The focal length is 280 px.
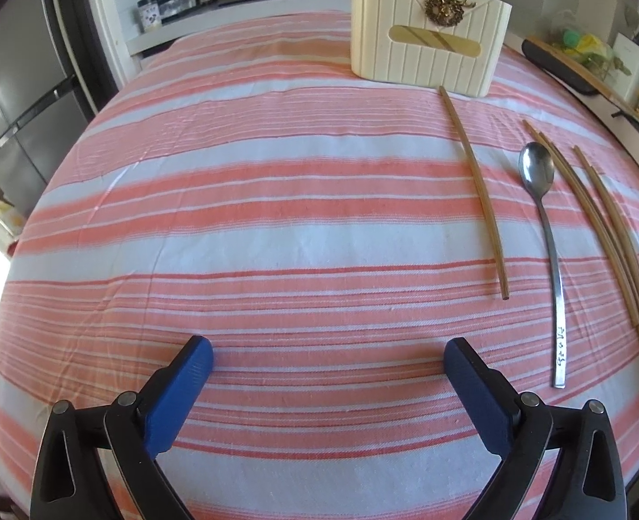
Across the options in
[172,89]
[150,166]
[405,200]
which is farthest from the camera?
[172,89]

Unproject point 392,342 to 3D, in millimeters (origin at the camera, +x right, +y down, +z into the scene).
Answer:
(30, 34, 109)

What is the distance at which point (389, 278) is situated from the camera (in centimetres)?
12.3

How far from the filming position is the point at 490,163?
0.167m

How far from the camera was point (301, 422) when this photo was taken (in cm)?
9.2

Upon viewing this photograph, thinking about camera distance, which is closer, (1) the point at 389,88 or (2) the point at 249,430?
(2) the point at 249,430

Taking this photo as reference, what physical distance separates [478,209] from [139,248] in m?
0.201

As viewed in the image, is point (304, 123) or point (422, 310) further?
point (304, 123)

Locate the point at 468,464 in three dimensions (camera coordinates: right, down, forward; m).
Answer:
(0.060, 0.083, 0.076)

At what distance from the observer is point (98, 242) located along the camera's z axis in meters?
0.140

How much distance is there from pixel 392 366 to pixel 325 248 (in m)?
0.063

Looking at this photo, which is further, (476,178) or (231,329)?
(476,178)

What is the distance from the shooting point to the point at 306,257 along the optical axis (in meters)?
0.130

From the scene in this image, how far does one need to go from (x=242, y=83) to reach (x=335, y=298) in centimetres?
24.5

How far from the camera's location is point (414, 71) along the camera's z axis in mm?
217

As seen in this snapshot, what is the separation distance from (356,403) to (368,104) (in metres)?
0.216

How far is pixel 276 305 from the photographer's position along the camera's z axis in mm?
118

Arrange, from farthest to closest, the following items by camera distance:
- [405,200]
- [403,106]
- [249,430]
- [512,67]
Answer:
[512,67]
[403,106]
[405,200]
[249,430]

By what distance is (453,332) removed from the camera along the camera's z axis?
0.109m

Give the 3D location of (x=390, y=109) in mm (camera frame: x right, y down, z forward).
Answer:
(57, -124, 198)

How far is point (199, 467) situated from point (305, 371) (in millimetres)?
63

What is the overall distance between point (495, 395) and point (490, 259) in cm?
8.5

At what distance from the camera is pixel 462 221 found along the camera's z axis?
0.140 meters
